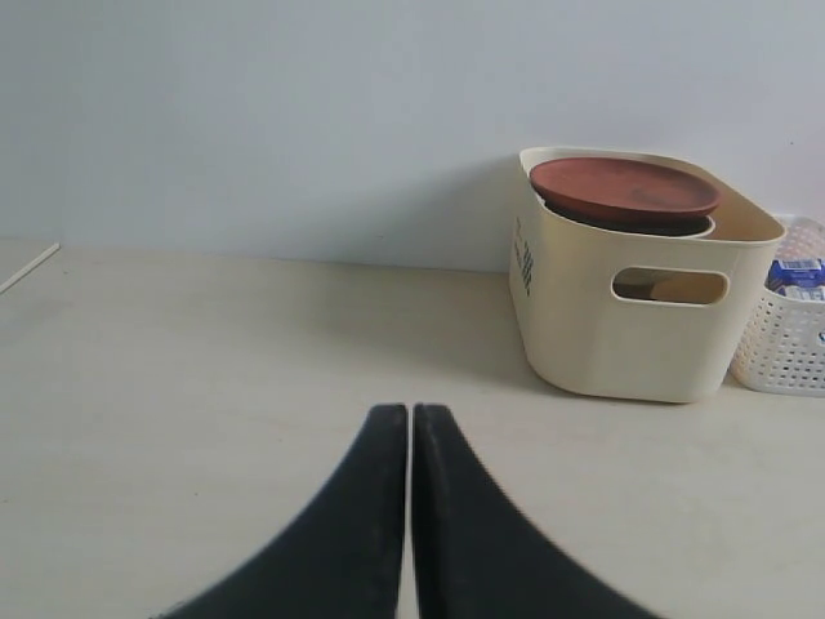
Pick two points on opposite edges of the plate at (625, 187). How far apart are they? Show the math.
Actual span: about 14.3 cm
Edges: (533, 187), (719, 194)
Apparent span = sqrt((719 - 533)^2 + (194 - 187)^2) = 186 px
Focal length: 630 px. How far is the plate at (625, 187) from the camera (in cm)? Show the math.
Depth = focal length * actual span / apparent span = 630 * 14.3 / 186 = 48.4 cm
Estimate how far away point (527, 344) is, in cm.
51.8
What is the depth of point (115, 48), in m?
0.554
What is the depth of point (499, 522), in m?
0.077
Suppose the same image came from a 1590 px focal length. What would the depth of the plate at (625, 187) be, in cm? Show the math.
Depth = focal length * actual span / apparent span = 1590 * 14.3 / 186 = 122.2 cm
